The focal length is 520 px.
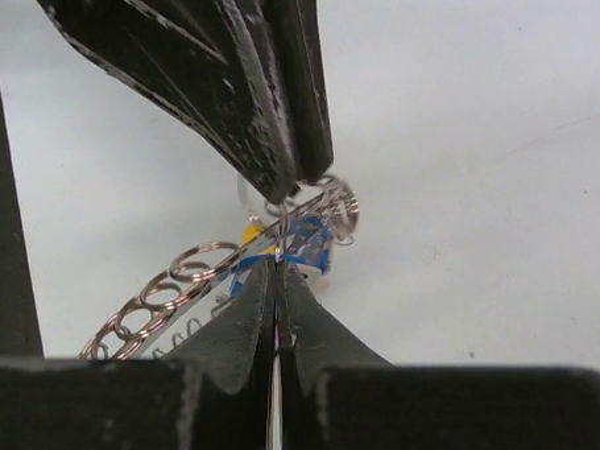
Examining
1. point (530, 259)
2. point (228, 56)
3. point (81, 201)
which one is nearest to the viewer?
point (228, 56)

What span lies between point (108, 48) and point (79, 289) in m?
0.197

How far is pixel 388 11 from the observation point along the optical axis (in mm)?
459

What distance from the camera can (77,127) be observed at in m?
0.341

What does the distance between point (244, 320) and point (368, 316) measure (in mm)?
242

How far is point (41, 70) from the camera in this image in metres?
0.354

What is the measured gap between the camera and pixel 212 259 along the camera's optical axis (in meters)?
0.323

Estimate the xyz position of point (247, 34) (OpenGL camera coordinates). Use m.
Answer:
(-0.012, 0.043, -0.115)

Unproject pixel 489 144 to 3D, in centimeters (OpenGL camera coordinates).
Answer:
(15.2, 6.5, -41.7)

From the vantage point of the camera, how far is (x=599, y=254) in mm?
394

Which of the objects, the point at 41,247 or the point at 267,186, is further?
the point at 41,247

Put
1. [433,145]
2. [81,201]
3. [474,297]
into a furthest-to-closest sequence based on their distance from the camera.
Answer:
[433,145] > [474,297] > [81,201]

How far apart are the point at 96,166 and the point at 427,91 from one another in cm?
26.6

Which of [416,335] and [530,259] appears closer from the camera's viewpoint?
[416,335]

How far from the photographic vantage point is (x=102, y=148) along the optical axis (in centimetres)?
33.9

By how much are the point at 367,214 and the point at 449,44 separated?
19.9 cm

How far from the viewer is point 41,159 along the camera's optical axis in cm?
32.6

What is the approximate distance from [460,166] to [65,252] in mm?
288

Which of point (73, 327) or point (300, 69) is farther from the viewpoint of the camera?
point (73, 327)

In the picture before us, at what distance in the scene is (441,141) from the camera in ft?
1.335

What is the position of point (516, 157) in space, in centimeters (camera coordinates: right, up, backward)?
(17.3, 5.4, -41.7)

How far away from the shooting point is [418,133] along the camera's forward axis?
1.329 ft

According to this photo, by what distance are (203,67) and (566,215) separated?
0.360m
